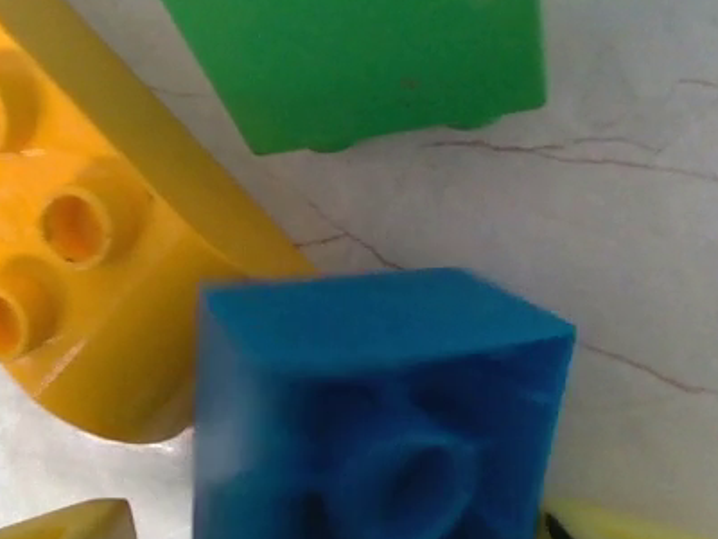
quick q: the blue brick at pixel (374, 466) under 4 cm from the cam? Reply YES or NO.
NO.
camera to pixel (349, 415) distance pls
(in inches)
Approx. 2.4 in.
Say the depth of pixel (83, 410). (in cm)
Approx. 8.4 cm.
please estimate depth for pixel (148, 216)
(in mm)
Approx. 75 mm.
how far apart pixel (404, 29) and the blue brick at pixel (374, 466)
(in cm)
Approx. 3.7 cm.
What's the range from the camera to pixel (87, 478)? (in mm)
Approx. 108 mm.
